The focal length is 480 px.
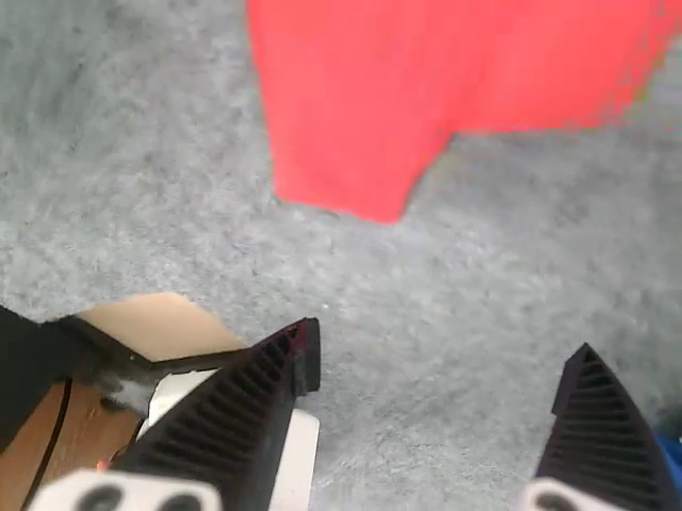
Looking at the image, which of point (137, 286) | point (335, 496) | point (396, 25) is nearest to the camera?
point (396, 25)

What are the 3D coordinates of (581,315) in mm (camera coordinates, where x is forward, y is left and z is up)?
(205, -98, -25)

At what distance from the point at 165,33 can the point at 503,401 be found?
0.218m

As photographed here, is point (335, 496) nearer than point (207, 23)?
No

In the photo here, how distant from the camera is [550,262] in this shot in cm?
18.9

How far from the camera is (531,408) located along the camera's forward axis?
0.803 ft

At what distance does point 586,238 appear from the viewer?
18.2cm

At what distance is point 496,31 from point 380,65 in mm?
35

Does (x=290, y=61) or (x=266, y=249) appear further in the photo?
(x=266, y=249)

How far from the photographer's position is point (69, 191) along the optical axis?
18.8cm

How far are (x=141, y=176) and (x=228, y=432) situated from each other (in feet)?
0.410

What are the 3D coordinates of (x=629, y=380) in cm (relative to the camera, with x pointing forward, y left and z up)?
(22.7, -13.1, -5.9)

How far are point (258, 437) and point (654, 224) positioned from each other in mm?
160

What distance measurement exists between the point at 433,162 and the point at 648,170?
0.073 m

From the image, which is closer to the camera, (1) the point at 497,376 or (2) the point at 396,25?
(2) the point at 396,25

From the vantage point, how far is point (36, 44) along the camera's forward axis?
156 mm

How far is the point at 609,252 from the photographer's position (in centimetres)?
18.5

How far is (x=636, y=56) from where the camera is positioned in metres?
0.142

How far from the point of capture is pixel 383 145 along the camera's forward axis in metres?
0.165

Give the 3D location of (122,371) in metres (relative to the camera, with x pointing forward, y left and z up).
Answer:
(0.252, 0.119, -0.060)

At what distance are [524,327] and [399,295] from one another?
0.058 m

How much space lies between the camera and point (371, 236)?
0.187 metres

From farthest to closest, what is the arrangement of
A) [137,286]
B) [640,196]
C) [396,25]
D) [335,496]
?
[335,496] > [137,286] > [640,196] > [396,25]
